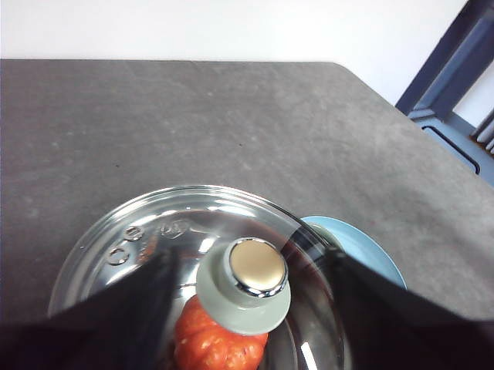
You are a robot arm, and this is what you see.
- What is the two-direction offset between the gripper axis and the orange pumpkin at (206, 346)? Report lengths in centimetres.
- Left by 3.5 cm, down by 13.4 cm
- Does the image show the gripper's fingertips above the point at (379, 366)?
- Yes
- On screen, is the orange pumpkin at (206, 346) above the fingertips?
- No
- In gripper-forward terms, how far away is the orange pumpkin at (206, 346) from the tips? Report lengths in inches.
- Roughly 3.5 in
